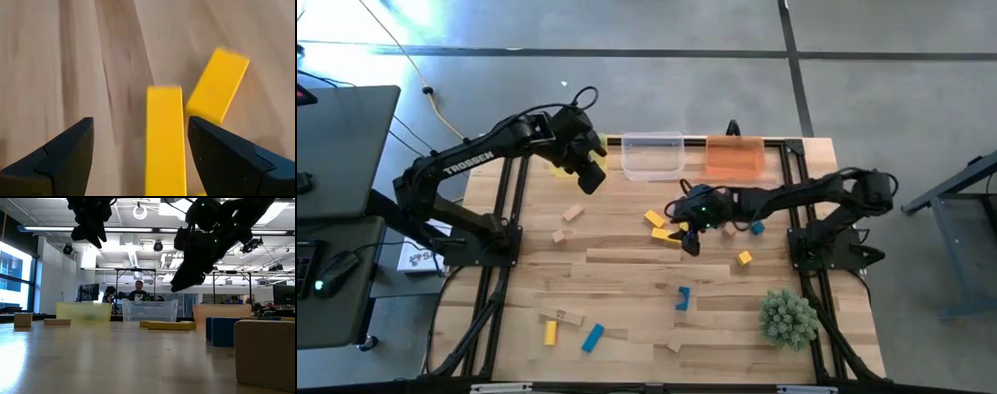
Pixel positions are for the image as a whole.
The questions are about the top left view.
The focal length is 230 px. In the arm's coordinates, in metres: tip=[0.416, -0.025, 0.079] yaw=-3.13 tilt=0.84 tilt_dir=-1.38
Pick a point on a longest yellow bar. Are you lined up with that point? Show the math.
Longest yellow bar: pixel (165, 144)
Going straight down, the gripper lands at: (155, 153)
Gap right in the picture ≈ 0.007 m
Gap up in the picture ≈ 0.006 m
Picture right, in the arm's axes = (cos(yaw), sin(yaw)) = (cos(-3.13), sin(-3.13)) = (-1.000, -0.012)
Picture up, in the arm's axes = (-sin(yaw), cos(yaw)) = (0.012, -1.000)
Move = gap right · picture right + gap up · picture up = 0.007 · (-1.000, -0.012) + 0.006 · (0.012, -1.000) = (-0.007, -0.006) m
Goal = tip + move = (0.416, -0.025) + (-0.007, -0.006) = (0.409, -0.031) m
Length of the move = √((-0.007)² + (-0.006)²) = 0.009 m
Lined up (within 0.02 m)? 0.009 < 0.02, so yes
